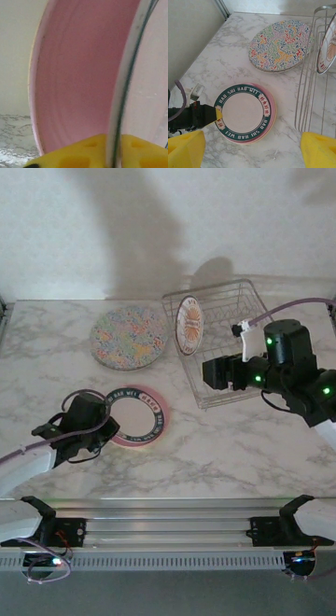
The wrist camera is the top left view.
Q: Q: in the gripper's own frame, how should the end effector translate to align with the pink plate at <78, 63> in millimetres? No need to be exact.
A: Left: 24 millimetres, up: 20 millimetres
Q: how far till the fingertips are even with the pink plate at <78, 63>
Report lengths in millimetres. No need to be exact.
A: 50 millimetres
